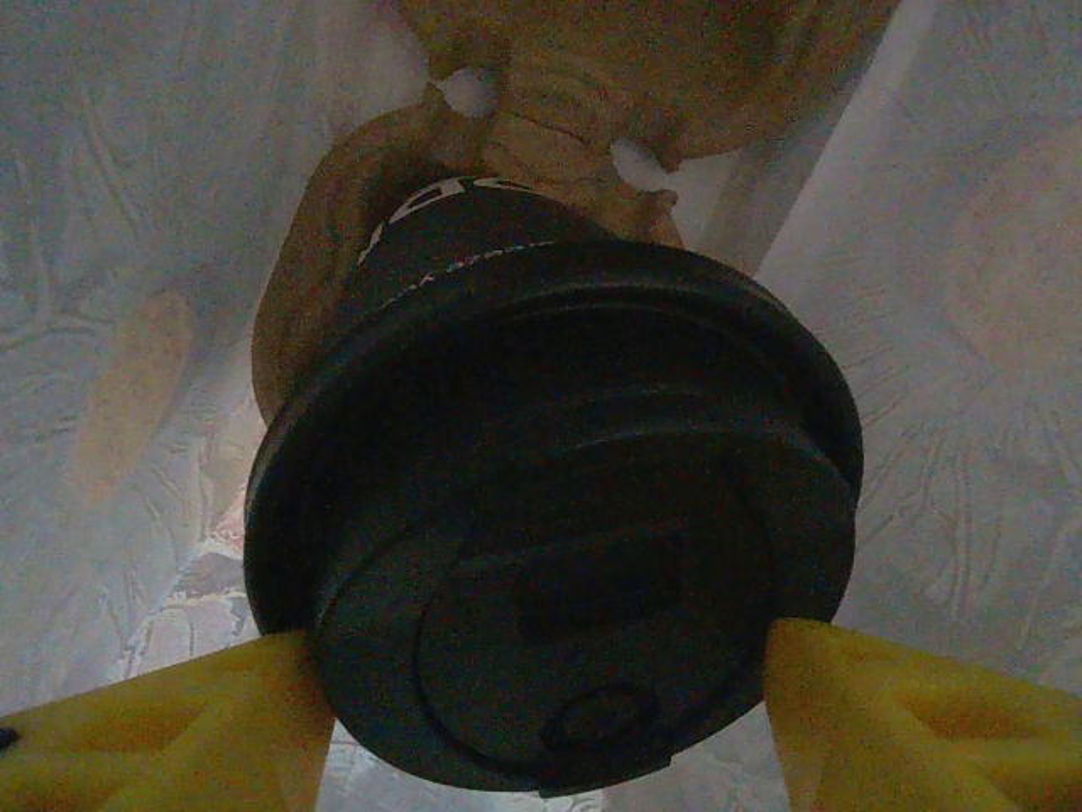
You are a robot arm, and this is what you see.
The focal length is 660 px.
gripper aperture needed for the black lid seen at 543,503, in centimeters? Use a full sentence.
For the black lid seen at 543,503, the width is 7.5 cm.
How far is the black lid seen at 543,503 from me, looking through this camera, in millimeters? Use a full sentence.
From where the picture was taken, the black lid seen at 543,503 is about 74 mm away.
